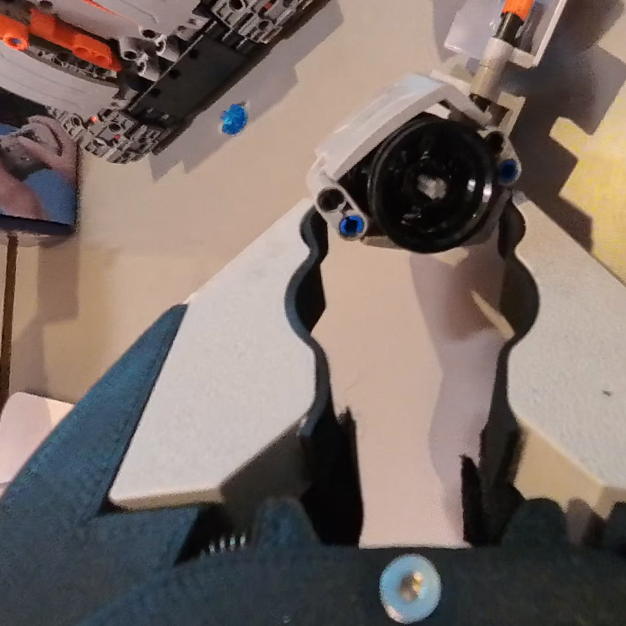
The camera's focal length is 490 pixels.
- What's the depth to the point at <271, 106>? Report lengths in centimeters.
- The camera is separated from the point at <271, 106> by 24.0 cm.
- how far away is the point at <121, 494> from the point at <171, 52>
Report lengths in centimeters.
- The Euclidean distance from the point at <171, 52> to the point at <121, 494> measures 21.3 cm.
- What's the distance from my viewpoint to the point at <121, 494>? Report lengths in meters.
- Relative to the camera, the point at <121, 494> sits at a depth of 0.071 m.
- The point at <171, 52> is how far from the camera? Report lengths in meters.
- From the lens, the point at <171, 52> is about 0.226 m away.
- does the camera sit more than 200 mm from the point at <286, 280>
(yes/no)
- No
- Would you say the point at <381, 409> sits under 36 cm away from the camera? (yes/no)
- Yes
